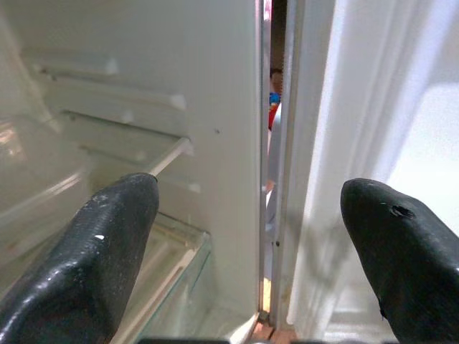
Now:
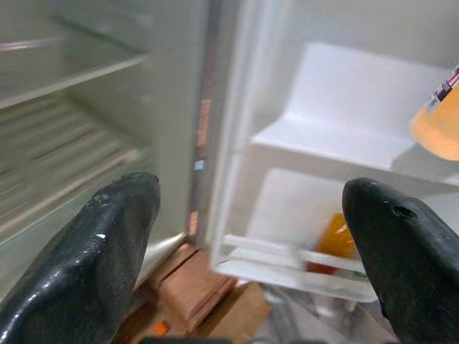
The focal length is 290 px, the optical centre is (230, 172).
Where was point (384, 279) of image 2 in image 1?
on the gripper
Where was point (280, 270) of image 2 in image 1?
out of view
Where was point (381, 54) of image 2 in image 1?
out of view
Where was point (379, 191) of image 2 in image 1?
on the gripper
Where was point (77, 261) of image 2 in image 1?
on the gripper
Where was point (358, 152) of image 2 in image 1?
out of view
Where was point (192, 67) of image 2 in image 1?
[250, 148]
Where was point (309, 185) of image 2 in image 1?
hidden
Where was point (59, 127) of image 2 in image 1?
hidden
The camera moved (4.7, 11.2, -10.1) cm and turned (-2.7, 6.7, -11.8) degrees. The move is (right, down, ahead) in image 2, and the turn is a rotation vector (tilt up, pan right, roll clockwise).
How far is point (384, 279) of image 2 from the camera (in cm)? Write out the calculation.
Match in image 1: it moves with the camera, so can't triangulate
Depth by eye ≈ 7.6 cm
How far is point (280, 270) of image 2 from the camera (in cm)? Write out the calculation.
Match in image 1: out of view, so can't triangulate
Depth by eye ≈ 57.5 cm
